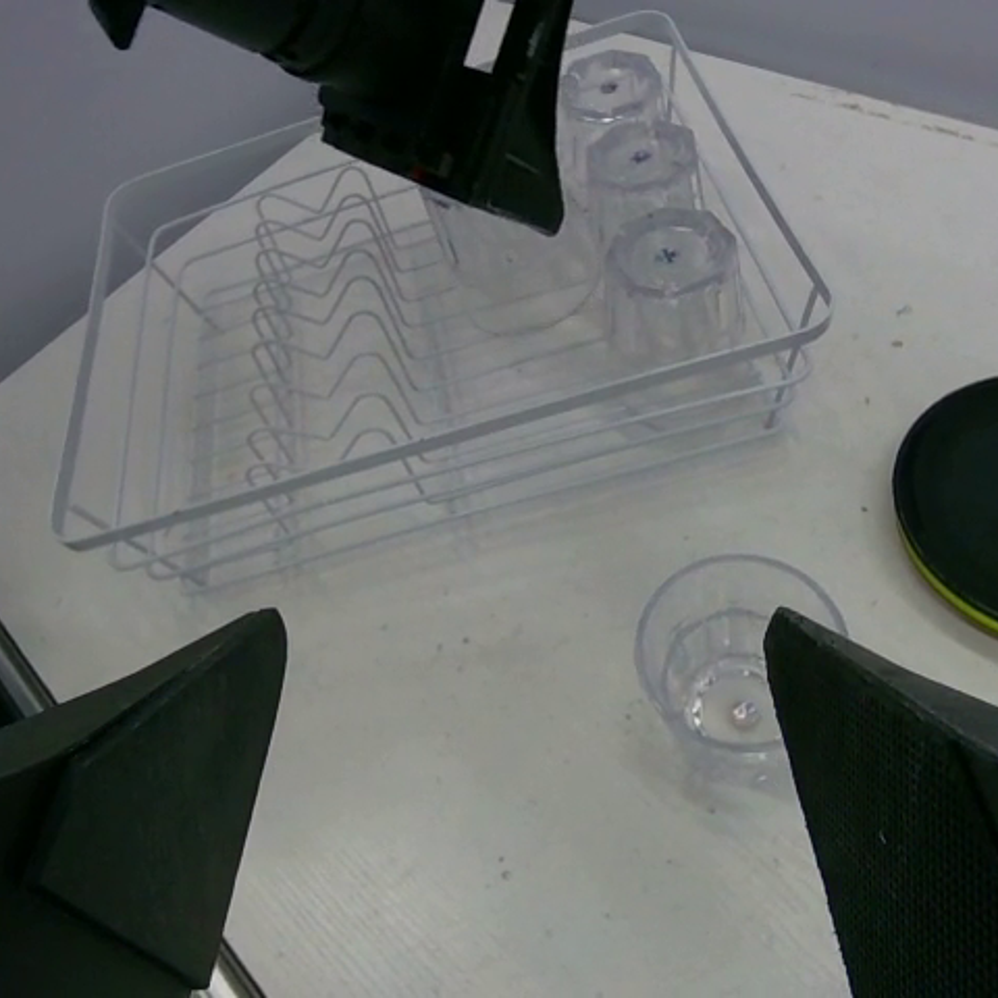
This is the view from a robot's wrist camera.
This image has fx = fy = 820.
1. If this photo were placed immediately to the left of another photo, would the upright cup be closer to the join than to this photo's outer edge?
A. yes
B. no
A
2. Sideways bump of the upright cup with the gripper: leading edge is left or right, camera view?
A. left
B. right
B
